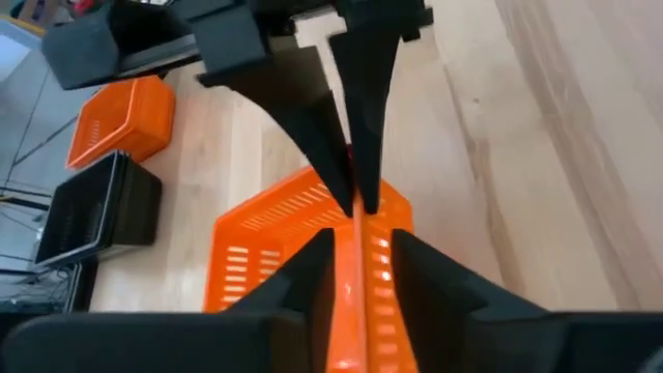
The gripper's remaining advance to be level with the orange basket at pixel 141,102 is 33.8 centimeters.
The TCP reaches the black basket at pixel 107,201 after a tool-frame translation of 25.2 centimeters to the left, 7.7 centimeters down and 23.0 centimeters forward.
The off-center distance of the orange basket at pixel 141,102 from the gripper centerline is 25.7 centimeters to the left.
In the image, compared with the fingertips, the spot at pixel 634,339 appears lower.
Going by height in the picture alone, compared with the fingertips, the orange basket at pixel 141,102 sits higher.
